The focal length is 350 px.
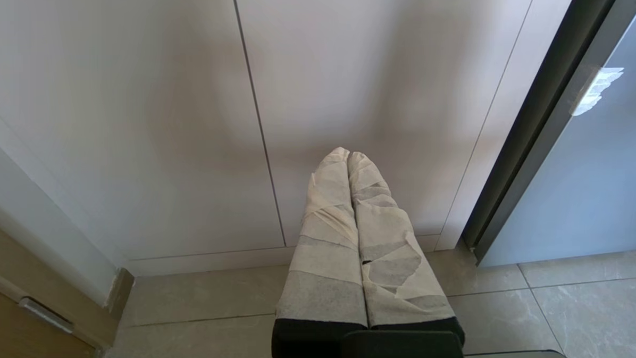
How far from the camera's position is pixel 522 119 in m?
0.736

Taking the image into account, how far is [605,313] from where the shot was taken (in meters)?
0.952

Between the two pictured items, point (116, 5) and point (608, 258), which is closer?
point (116, 5)

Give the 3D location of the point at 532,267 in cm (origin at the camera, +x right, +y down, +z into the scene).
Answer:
(64.0, 26.5, 104.1)

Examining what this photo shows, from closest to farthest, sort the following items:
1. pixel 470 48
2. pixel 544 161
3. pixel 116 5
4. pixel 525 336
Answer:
1. pixel 116 5
2. pixel 470 48
3. pixel 544 161
4. pixel 525 336

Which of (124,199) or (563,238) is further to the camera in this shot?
(563,238)

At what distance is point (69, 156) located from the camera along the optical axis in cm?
65.5

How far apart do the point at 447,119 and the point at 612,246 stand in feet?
2.405

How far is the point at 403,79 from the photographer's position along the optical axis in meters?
0.610

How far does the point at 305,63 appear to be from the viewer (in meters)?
0.566

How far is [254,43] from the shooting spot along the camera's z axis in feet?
1.744

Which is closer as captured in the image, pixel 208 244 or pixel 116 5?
pixel 116 5

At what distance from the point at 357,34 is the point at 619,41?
14.98 inches

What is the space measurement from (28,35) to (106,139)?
0.197 metres

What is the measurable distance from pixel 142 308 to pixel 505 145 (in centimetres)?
105.5

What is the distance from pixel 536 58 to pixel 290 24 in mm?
434

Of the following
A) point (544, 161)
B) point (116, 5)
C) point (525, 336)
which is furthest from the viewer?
point (525, 336)

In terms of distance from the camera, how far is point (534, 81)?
683 mm

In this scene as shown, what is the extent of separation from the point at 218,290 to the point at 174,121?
0.587 meters

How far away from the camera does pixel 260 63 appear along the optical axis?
55.7cm

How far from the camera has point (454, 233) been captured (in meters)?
1.015

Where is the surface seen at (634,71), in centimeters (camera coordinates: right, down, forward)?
(49.7, -17.0, 55.3)

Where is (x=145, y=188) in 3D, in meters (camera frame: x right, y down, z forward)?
(-0.371, 0.019, 0.743)
